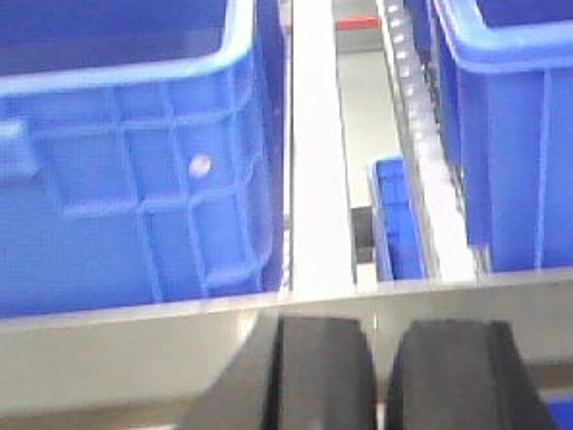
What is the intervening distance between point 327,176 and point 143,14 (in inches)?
12.27

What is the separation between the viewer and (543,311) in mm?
548

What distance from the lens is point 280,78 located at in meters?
0.75

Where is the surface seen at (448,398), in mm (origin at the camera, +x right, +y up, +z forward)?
(18, -20, 103)

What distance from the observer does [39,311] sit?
0.56 m

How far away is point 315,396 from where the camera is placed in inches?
4.13

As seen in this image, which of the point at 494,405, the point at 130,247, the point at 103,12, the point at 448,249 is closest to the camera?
the point at 494,405

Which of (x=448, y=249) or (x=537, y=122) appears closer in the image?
(x=537, y=122)

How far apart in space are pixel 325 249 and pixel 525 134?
0.15 meters

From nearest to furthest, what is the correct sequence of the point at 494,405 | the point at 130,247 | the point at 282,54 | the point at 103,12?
the point at 494,405 < the point at 130,247 < the point at 282,54 < the point at 103,12

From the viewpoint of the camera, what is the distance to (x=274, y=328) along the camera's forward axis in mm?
115

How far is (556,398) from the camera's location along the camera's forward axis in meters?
0.59

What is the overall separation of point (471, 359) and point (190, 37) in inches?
31.04

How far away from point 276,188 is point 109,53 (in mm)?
300

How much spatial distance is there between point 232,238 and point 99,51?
395 millimetres

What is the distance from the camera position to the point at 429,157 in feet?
2.31

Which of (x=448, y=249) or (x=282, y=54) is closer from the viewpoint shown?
(x=448, y=249)

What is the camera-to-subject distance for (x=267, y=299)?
0.55 metres

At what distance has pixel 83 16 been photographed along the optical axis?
0.87 meters

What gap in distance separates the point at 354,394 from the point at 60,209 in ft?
1.41

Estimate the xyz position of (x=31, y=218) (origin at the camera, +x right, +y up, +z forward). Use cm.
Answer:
(-13.5, -0.2, 51.9)

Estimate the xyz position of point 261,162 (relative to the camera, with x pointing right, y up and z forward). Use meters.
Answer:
(-0.014, 0.030, 0.553)

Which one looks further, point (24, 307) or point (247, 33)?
point (24, 307)
